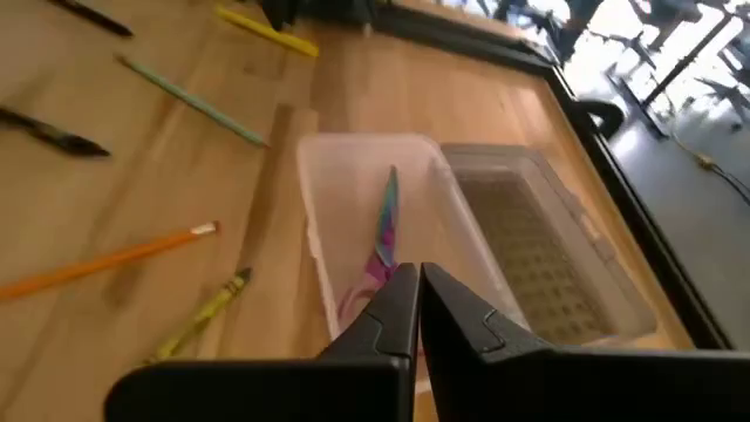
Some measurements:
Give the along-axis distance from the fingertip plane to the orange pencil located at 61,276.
10.5 cm more.
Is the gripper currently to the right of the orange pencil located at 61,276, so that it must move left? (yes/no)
Yes
